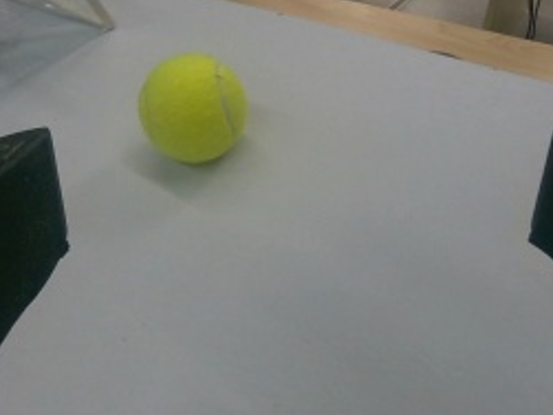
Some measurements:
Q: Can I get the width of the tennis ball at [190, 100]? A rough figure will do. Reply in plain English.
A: Somewhere near 6 cm.
